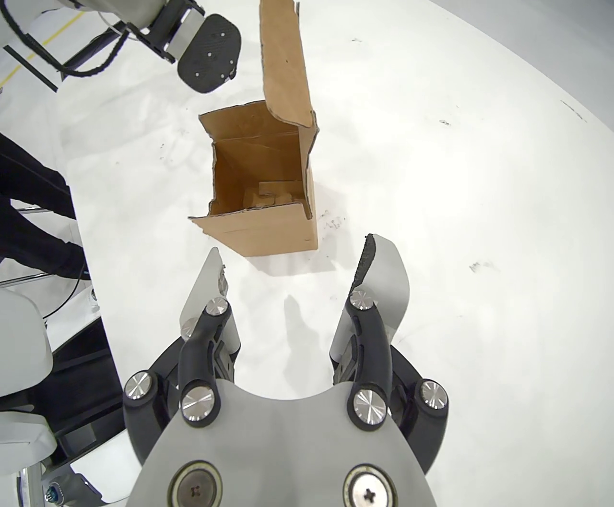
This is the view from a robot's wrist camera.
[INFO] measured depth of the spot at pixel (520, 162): 21.9 centimeters
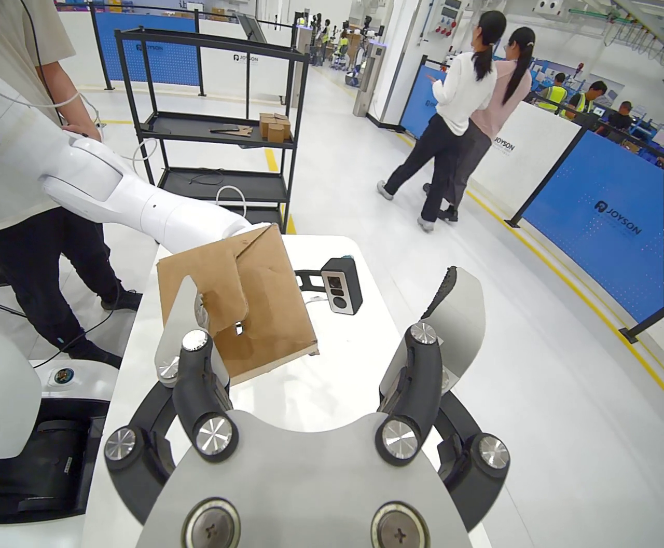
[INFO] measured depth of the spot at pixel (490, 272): 194.1 centimeters
